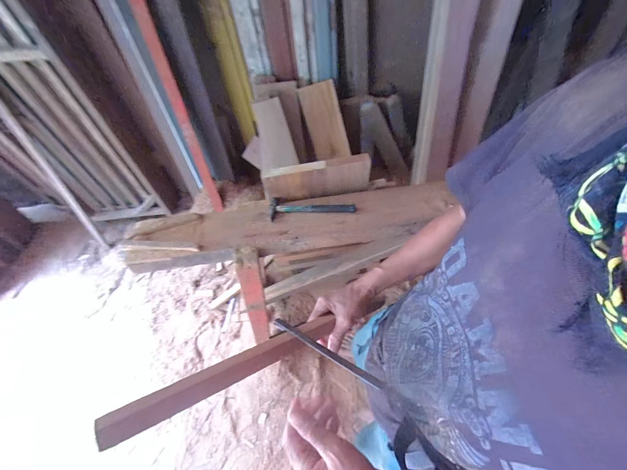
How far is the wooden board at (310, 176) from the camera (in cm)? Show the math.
Opposite edges: (263, 187), (370, 170)
True size across the line of sight ~ 33.3 cm
Size in pixels = sqrt((370 - 263)**2 + (187 - 170)**2) = 108 px
Focal length ~ 270 px
Depth = focal length * true size / size in pixels = 270 * 33.3 / 108 = 83.2 cm
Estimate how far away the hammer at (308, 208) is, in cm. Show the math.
Opposite edges: (269, 209), (357, 209)
True size across the line of sight ~ 27.0 cm
Size in pixels = 357 - 269 = 88 px
Depth = focal length * true size / size in pixels = 270 * 27.0 / 88 = 82.8 cm
